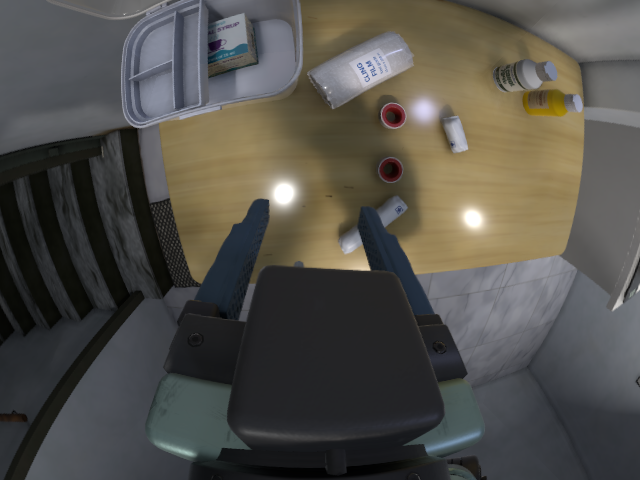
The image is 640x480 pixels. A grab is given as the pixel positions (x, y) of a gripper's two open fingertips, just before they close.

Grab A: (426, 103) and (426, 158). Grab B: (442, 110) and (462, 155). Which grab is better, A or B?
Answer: B

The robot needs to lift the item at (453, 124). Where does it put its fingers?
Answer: [[437, 115], [463, 152]]

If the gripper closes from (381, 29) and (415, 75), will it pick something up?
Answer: No

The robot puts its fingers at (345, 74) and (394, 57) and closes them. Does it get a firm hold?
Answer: No

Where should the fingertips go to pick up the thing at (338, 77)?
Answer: [[343, 46], [378, 94]]

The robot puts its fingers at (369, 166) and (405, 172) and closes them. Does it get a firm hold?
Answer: Yes

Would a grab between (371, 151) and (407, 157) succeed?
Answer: No

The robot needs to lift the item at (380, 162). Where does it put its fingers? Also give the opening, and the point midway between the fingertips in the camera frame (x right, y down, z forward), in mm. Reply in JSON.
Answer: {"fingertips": [[379, 186], [395, 150]], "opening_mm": 54, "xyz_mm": [89, -93, 299]}

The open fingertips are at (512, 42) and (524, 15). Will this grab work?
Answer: No

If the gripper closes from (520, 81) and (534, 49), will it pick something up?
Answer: Yes

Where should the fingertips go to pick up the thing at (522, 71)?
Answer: [[526, 53], [539, 93]]

